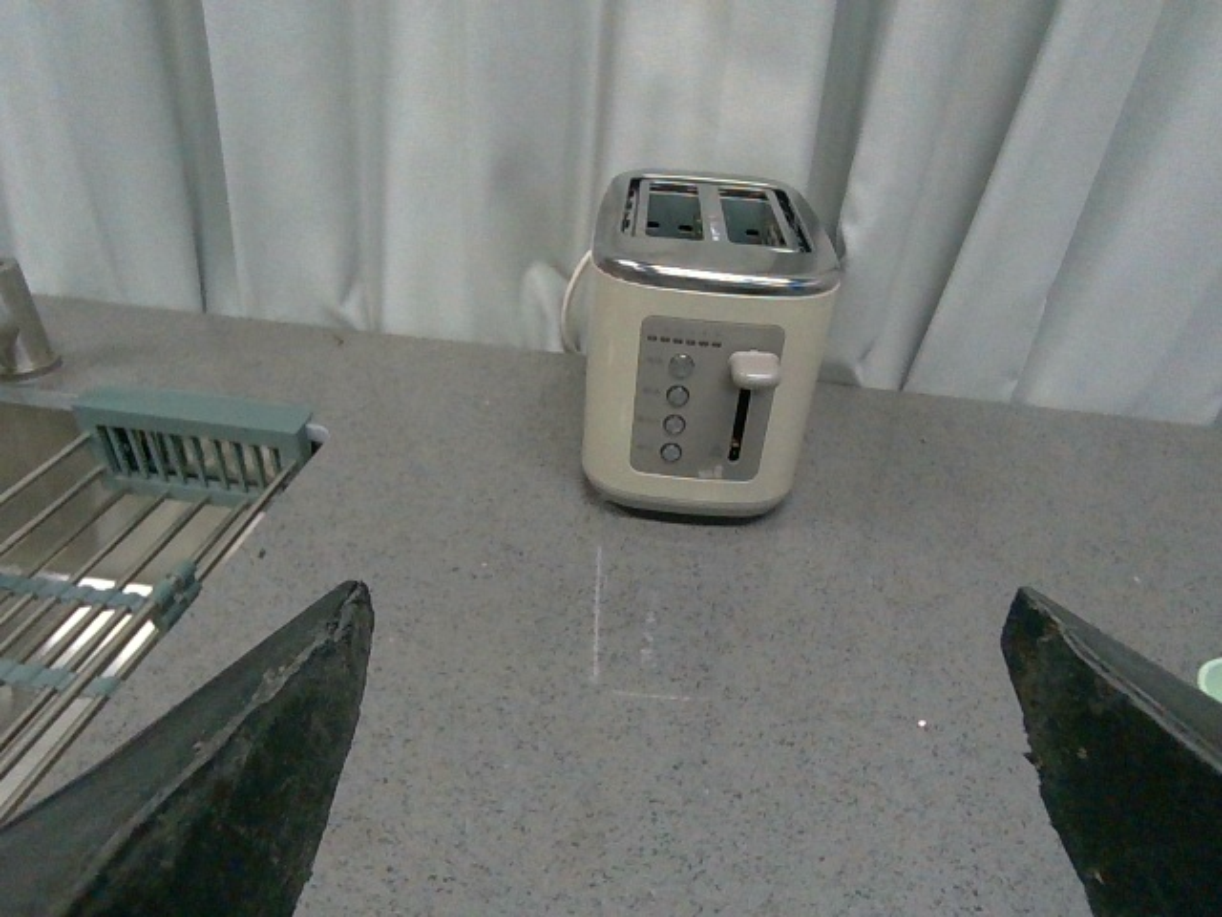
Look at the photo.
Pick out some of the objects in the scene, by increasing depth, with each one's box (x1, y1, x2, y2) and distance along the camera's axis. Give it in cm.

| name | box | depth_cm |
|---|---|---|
| green and white object | [1197, 657, 1222, 701] | 36.2 |
| cream toaster | [582, 170, 840, 516] | 43.2 |
| metal dish rack | [0, 390, 311, 821] | 59.8 |
| white curtain | [0, 0, 1222, 422] | 60.4 |

